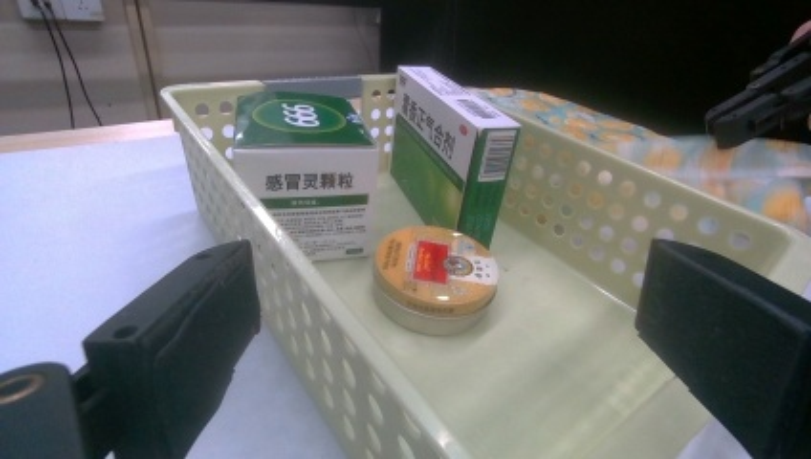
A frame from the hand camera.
Jaw opening for the round tin, in centimeters?
About 6.5 cm, judging by the image.
depth of the round tin
In centimeters, please.
Estimated at 22.7 cm.
What is the distance between the camera and the pale green perforated basket, in centimeters?
20.1 cm, roughly.
What is the true 3D distance from the pale green perforated basket at pixel (x=547, y=385) to the round tin at pixel (x=435, y=266), in centimeters?
They're about 8.1 cm apart.
